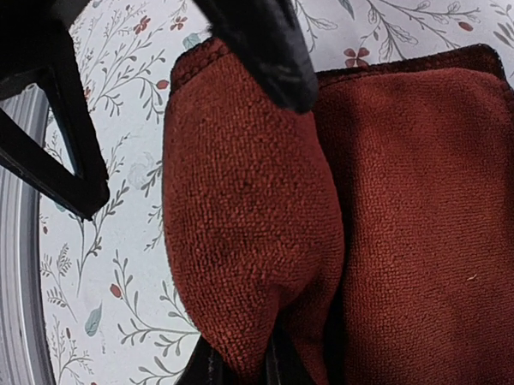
The arm's lateral step to align the jaws with the towel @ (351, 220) is 3.4 cm right.
